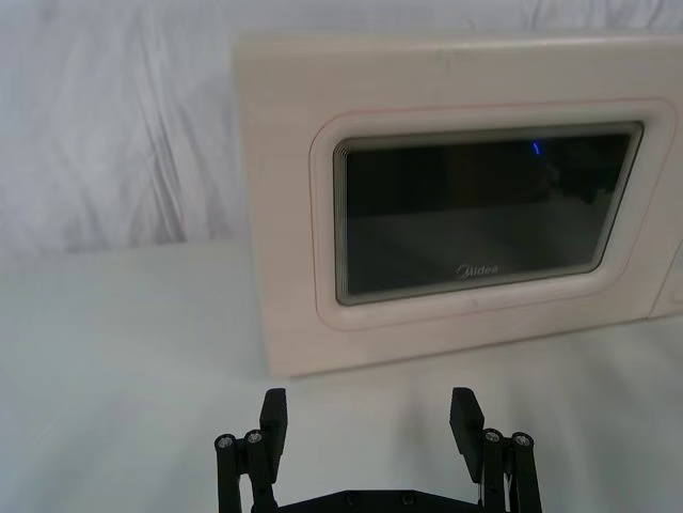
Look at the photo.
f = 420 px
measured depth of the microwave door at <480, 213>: 11.9 inches
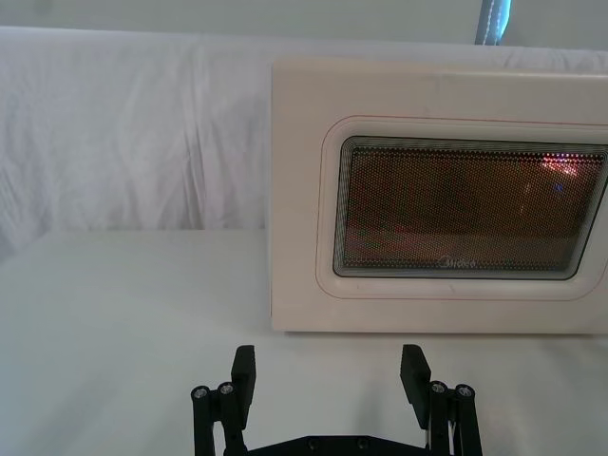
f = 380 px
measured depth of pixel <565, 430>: 11.2 inches
